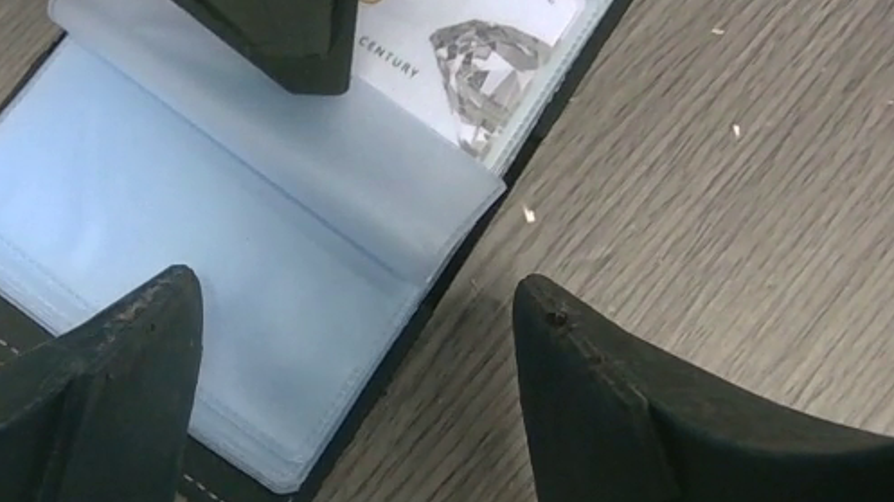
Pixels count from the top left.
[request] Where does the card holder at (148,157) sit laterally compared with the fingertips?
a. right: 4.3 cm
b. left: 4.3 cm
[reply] b
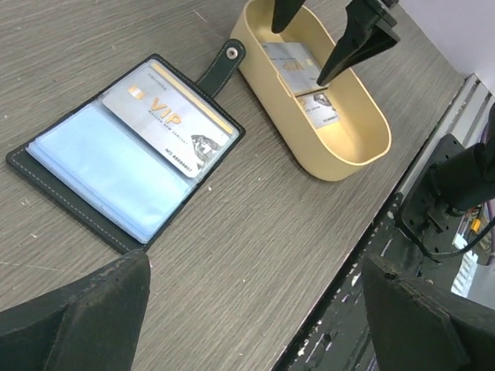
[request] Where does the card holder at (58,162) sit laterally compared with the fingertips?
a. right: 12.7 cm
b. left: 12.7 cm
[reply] b
